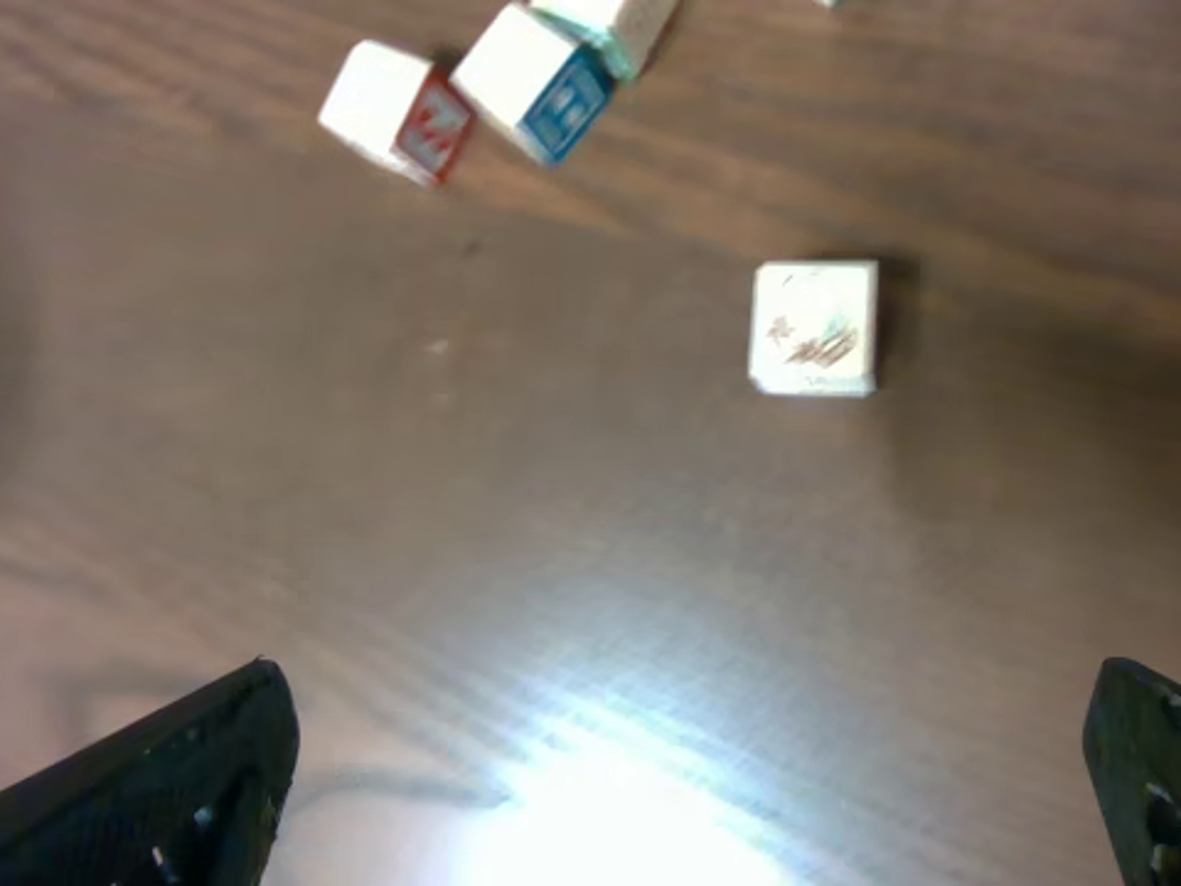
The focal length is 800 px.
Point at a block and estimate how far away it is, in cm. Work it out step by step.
Pixel: (813, 323)
Opposite edges: (754, 328), (874, 328)
Size in the image = 874 − 754 = 120 px
True size ≈ 3.1 cm
Distance = focal length × true size ÷ size in the image = 800 × 3.1 ÷ 120 = 20.7 cm
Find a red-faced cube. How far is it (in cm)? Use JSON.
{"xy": [397, 111], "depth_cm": 25.0}
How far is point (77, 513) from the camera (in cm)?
30.4
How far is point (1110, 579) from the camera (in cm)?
20.8
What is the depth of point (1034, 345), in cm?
22.0
